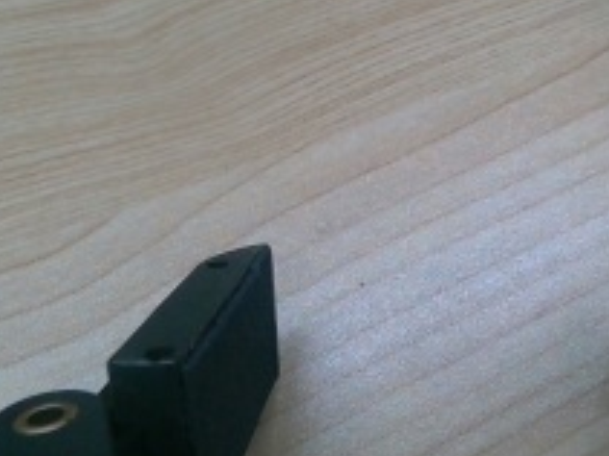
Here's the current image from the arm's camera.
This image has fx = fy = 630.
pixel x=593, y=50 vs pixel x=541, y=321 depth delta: 3 cm
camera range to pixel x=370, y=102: 14 cm
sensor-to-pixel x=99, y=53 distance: 16 cm
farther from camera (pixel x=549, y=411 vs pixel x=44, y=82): pixel x=44, y=82
